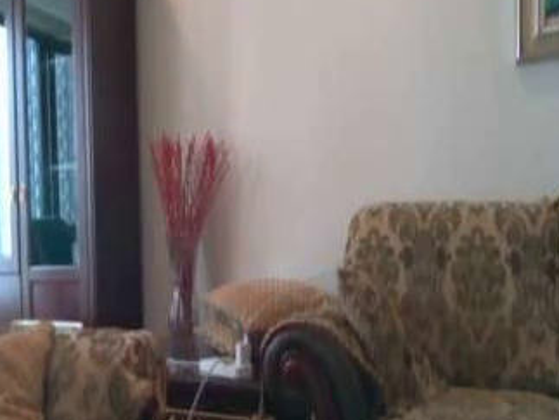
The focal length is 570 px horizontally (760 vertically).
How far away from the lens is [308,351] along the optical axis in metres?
1.722

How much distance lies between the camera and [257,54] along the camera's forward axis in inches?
111.33

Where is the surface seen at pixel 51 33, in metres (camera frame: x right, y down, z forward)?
(-1.154, -0.669, 2.755)

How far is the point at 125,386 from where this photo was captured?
132.3cm

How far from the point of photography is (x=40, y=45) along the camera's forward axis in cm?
277.8

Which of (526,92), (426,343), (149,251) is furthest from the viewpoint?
(149,251)

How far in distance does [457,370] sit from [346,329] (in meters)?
0.524

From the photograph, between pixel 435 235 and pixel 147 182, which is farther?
pixel 147 182

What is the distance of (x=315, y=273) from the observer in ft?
8.787

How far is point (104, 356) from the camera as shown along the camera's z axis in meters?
1.364

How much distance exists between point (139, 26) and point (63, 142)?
0.676 metres

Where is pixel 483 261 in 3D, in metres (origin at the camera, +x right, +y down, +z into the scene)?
(0.726, 0.146, 2.152)

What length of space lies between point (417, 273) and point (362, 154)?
0.584 m

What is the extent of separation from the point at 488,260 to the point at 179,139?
1.575m

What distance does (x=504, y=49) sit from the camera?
2462 mm

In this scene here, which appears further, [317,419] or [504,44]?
[504,44]

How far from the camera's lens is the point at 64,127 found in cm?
272.4
